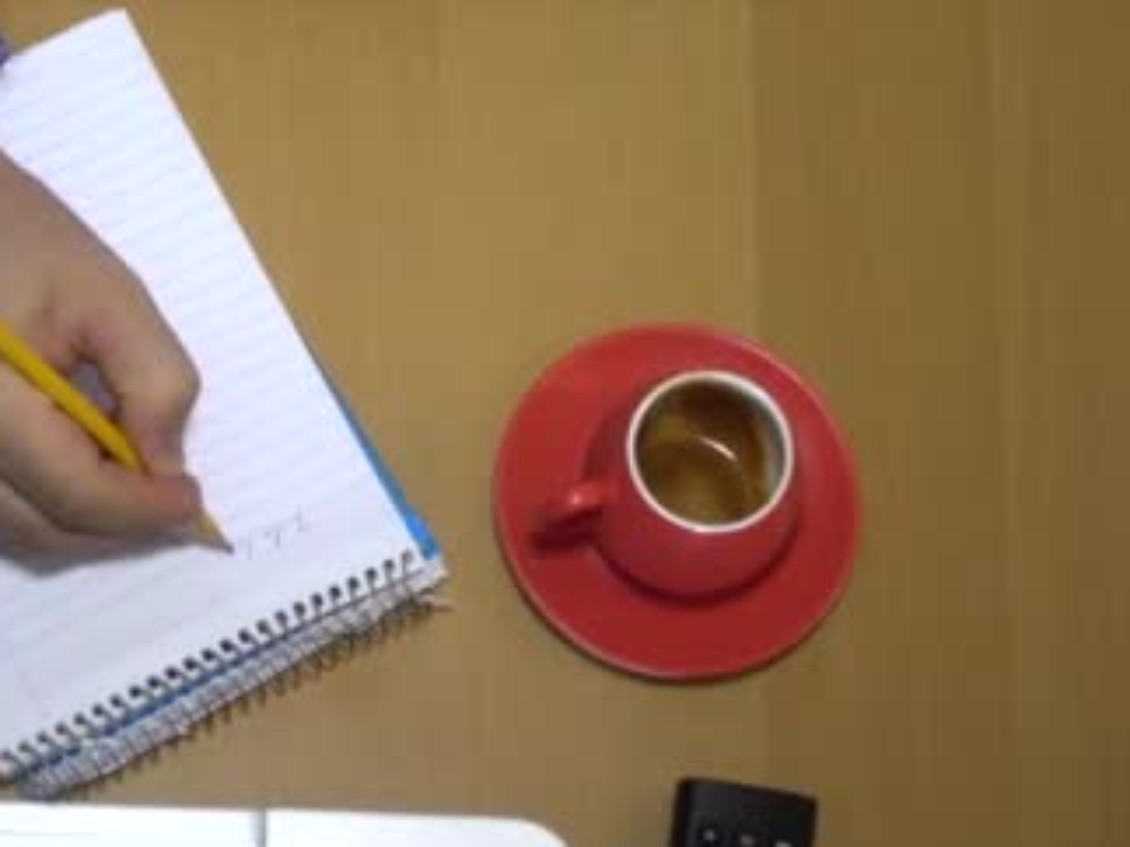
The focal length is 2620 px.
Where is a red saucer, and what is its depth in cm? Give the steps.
Pixel: (624, 600)
Opposite edges: (523, 397), (813, 628)
Apparent size = sqrt((813 - 523)^2 + (628 - 397)^2) = 371 px
True size ≈ 11.6 cm
Depth = focal length * true size / apparent size = 2620 * 11.6 / 371 = 81.9 cm
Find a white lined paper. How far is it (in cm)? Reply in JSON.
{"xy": [229, 435], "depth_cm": 82.0}
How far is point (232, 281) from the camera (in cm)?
82.9
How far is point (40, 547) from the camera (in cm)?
79.9
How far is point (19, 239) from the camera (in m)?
0.799
